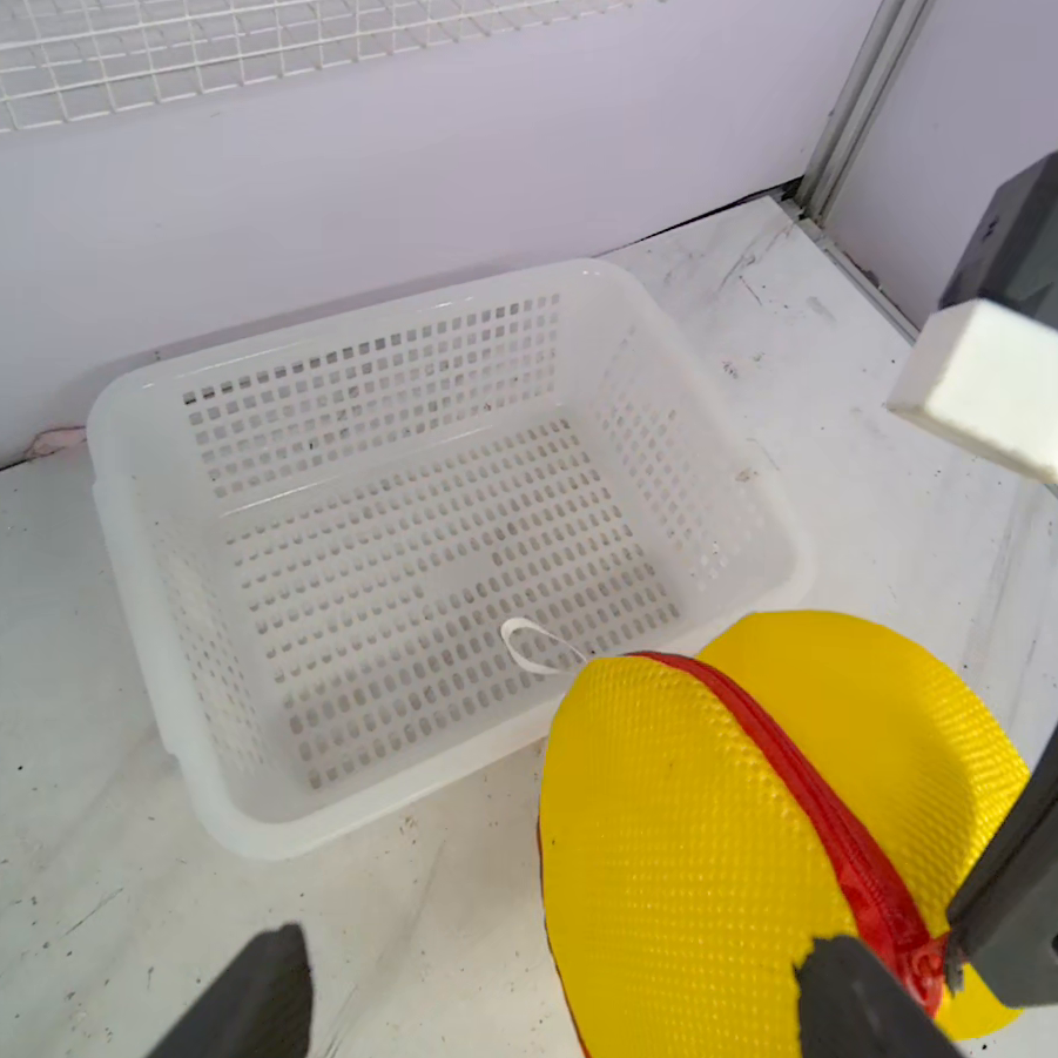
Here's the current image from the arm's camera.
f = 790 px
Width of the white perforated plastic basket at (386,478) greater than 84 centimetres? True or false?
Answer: False.
